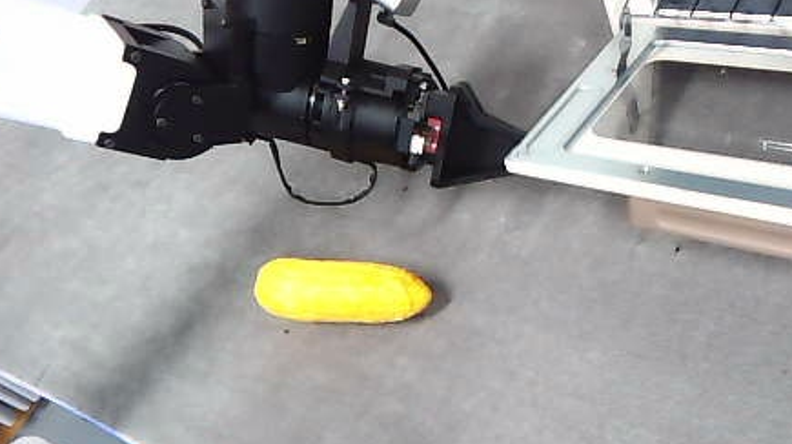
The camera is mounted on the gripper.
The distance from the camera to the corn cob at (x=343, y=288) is 53.6 cm.
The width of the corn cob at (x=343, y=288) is 4.1 cm.
